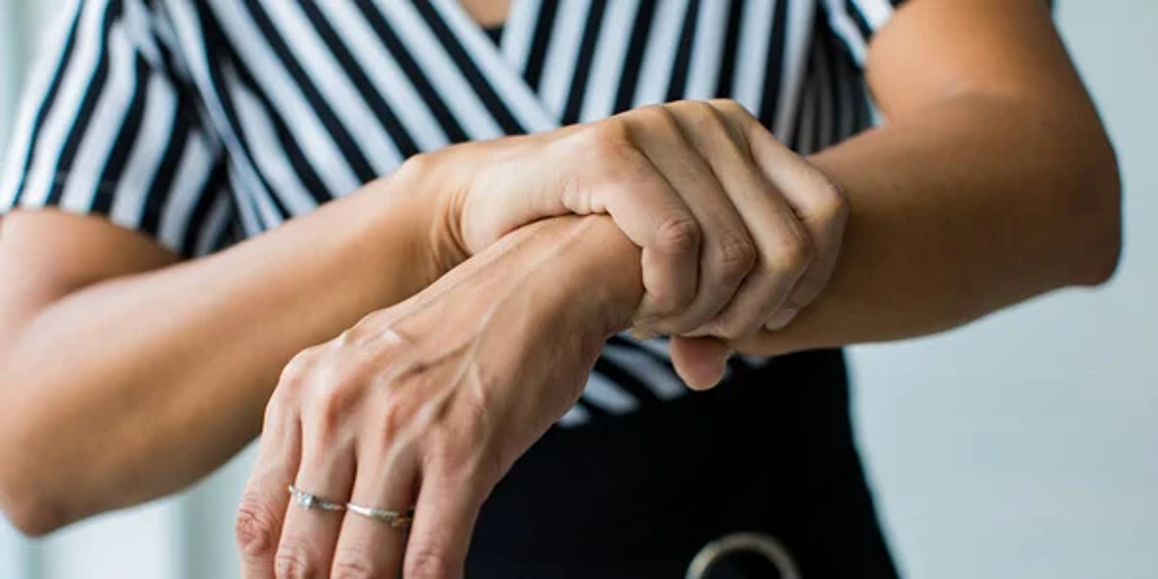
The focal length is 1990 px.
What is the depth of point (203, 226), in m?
0.79
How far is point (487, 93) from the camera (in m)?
0.78
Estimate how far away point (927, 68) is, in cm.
72.4
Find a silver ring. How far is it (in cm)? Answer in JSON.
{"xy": [385, 516], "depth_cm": 54.6}
